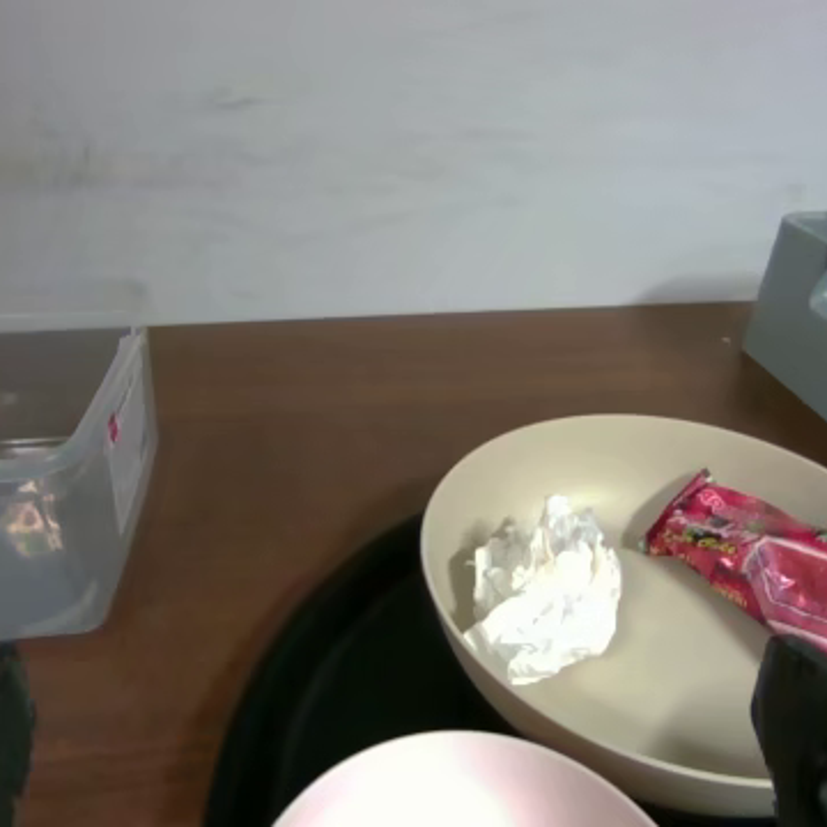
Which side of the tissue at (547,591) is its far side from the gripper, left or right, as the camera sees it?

right

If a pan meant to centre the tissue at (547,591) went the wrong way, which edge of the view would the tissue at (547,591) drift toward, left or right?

right

